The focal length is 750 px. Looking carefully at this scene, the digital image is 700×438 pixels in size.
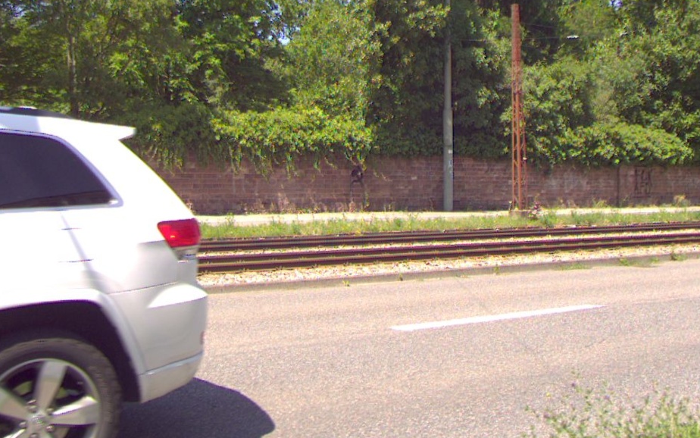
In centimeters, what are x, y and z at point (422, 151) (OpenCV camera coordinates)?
(279, -254, 2948)

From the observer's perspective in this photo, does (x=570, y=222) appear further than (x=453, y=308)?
Yes

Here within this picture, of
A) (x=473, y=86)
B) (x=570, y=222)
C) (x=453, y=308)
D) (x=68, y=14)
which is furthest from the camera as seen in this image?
(x=473, y=86)

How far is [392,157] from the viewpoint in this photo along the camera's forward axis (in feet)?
94.2

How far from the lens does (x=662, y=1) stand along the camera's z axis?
141ft

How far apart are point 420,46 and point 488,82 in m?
4.09

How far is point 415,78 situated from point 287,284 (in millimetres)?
24723

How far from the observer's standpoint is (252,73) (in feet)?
118

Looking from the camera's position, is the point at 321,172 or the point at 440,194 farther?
the point at 440,194

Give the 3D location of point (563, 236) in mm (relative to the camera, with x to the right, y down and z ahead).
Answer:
(5049, 362, 18374)

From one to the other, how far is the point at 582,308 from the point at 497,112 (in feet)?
75.0

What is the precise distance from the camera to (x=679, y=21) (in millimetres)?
38410

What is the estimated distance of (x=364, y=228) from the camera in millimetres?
20777

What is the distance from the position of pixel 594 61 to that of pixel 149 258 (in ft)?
130

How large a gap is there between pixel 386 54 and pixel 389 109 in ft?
6.81

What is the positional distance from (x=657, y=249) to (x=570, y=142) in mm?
18681

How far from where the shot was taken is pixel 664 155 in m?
37.3

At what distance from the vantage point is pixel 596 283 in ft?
36.4

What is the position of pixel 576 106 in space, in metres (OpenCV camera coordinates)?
(9.97, -4.84, 33.81)

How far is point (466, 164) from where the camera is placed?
30784 millimetres

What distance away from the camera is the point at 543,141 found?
32736 mm

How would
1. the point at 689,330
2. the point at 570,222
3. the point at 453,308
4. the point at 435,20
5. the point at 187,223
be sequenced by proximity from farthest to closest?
the point at 435,20
the point at 570,222
the point at 453,308
the point at 689,330
the point at 187,223

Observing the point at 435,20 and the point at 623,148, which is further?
the point at 623,148
